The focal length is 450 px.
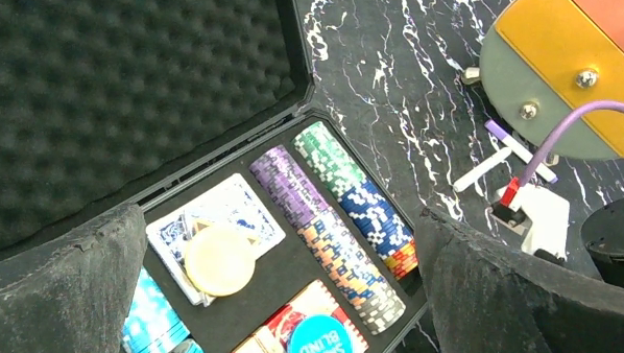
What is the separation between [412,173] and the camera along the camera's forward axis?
1.740 ft

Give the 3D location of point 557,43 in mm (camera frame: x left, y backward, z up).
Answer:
(-276, -515, 150)

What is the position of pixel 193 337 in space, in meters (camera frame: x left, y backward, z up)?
(0.083, -0.313, -0.112)

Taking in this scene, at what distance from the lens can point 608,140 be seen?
1.793 ft

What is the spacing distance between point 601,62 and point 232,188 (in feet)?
1.399

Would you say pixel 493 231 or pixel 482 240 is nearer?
pixel 482 240

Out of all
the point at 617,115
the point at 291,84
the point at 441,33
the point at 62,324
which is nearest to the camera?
the point at 62,324

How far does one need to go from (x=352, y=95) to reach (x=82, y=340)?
467 mm

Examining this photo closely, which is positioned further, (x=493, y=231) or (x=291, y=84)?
(x=493, y=231)

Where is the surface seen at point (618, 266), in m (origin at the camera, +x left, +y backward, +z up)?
(-0.183, -0.280, -0.054)

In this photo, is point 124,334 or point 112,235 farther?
point 124,334

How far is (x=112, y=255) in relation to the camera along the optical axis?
0.117 metres

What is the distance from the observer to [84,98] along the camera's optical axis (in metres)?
0.307

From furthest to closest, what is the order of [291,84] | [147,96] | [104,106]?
[291,84], [147,96], [104,106]

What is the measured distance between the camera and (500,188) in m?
0.567

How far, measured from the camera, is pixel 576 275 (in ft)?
0.310

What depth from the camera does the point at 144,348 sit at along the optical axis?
0.283 meters

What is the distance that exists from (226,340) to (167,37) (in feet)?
0.761

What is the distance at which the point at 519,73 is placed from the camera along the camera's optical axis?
563mm

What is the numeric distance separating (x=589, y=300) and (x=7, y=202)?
0.321 meters

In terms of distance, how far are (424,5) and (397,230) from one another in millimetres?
417

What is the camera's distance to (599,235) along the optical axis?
0.959 feet

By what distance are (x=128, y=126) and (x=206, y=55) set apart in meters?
0.088
